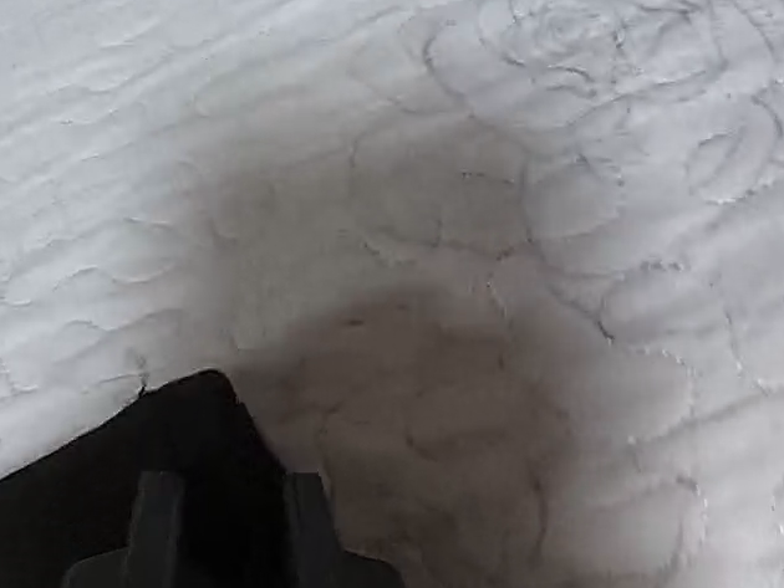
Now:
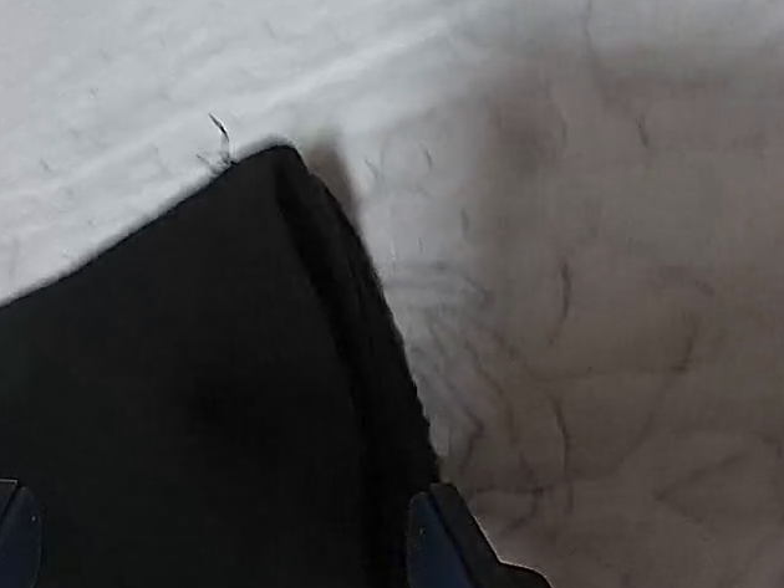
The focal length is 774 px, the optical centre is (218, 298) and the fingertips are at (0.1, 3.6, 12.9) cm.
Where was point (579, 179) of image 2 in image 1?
[538, 382]
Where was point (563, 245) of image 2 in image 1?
[530, 455]
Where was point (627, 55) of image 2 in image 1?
[572, 242]
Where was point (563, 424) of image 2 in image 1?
out of view
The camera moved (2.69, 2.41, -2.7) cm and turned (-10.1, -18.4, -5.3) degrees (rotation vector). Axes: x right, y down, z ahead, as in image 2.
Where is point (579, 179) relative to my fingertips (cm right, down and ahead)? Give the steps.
In image 1: (538, 382)
Lens distortion: large, but it mostly cancels out here
With the camera's turn undone = (538, 382) rotated by (10.1, 18.4, 5.3) degrees = (878, 296)
Shift in x = 878 − 579 = 299 px
Pixels from centre = 878 − 218 = 660 px
Depth = (focal length × move right − pixels from centre × move ahead) / shift = (774 × 2.69 − 660 × (-2.7)) / 299 = (2082.06 − (-1782)) / 299 = 3864.06 / 299 = 12.9 cm
Right of the camera ≈ 6.6 cm
Down from the camera ≈ -2.2 cm
From the fingertips = (right, down, depth) − fingertips = (6.6, -2.2, 12.9) − (0.1, 3.6, 12.9) = (6.5, -5.8, 0.0) cm
Is that point where the fingertips would close? no
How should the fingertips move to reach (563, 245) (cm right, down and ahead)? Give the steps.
In image 1: (530, 455)
Lens distortion: large, but it mostly cancels out here
With the camera's turn undone = (530, 455) rotated by (10.1, 18.4, 5.3) degrees = (847, 379)
Shift in x = 847 − 563 = 284 px
Pixels from centre = 847 − 218 = 629 px
Depth = (focal length × move right − pixels from centre × move ahead) / shift = (774 × 2.69 − 629 × (-2.7)) / 284 = (2082.06 − (-1698.3)) / 284 = 3780.36 / 284 = 13.3 cm
Right of the camera ≈ 6.4 cm
Down from the camera ≈ -1.0 cm
From the fingertips = (right, down, depth) − fingertips = (6.4, -1.0, 13.3) − (0.1, 3.6, 12.9) = (6.3, -4.6, 0.4) cm
Is that point where the fingertips would close? no
